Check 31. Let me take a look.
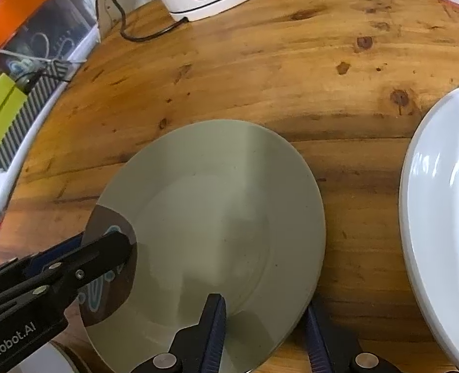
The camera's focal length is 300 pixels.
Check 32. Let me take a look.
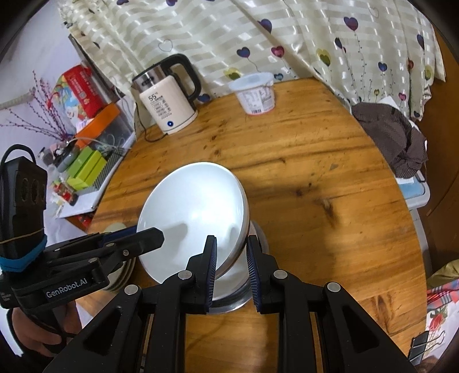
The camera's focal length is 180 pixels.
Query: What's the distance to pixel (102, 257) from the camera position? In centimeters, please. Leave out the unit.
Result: 9.5
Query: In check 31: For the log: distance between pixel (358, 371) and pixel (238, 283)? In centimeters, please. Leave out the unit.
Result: 7.4
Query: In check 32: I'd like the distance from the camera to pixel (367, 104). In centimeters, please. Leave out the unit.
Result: 45.6
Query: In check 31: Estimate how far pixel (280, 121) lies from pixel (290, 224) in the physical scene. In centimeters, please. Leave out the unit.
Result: 8.1
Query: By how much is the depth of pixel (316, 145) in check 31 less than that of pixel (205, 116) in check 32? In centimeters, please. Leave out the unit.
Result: 36.2
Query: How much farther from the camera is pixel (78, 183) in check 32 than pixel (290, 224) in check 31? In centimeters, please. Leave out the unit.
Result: 42.8
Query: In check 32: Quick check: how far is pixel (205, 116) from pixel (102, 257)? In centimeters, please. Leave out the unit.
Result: 52.3
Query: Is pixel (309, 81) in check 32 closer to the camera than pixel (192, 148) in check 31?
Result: No.
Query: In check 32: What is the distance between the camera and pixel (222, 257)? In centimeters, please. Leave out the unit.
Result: 14.2
